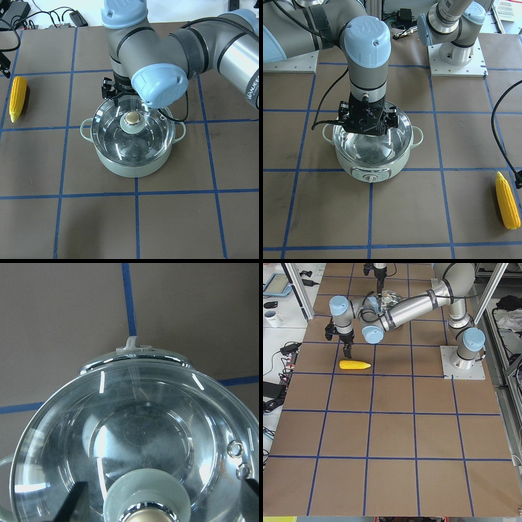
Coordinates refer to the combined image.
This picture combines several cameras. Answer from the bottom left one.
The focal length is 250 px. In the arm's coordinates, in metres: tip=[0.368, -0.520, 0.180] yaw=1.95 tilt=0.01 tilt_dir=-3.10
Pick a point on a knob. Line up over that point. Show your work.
Knob: pixel (148, 513)
Where the gripper would land: (155, 436)
Error right in the image ≈ -0.009 m
Error up in the image ≈ -0.023 m
Image right, in the arm's axes = (cos(yaw), sin(yaw)) = (cos(1.95), sin(1.95)) = (-0.370, 0.929)
Image up, in the arm's axes = (-sin(yaw), cos(yaw)) = (-0.929, -0.370)
Move = error right * image right + error up * image up = -0.009 * (-0.370, 0.929) + (-0.023) * (-0.929, -0.370) = (0.025, 0.000) m
Target = tip + move = (0.368, -0.520) + (0.025, 0.000) = (0.393, -0.520) m
Length of the move = sqrt(0.025^2 + 0.000^2) = 0.025 m
Lined up before the move (within 0.02 m)? 0.025 >= 0.02, so no
